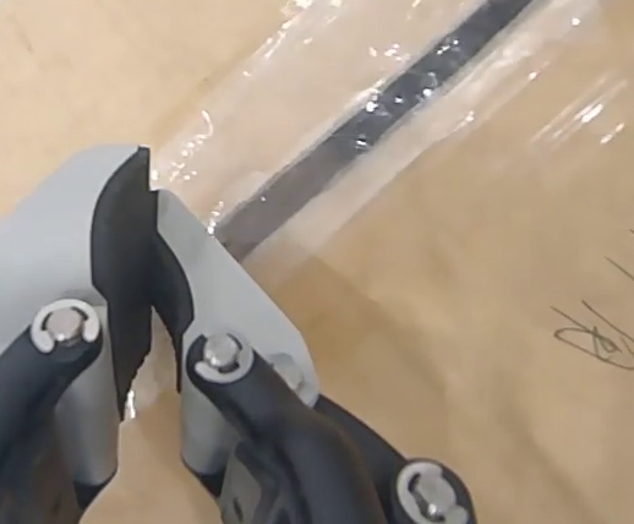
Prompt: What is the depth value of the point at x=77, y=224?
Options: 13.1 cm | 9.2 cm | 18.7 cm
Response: 9.2 cm

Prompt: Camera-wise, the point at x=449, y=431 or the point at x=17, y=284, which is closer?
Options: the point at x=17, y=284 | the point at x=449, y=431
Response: the point at x=17, y=284

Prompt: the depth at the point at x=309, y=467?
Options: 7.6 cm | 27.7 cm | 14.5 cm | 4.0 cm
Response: 7.6 cm

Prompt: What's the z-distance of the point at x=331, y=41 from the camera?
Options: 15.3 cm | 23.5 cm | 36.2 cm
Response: 15.3 cm

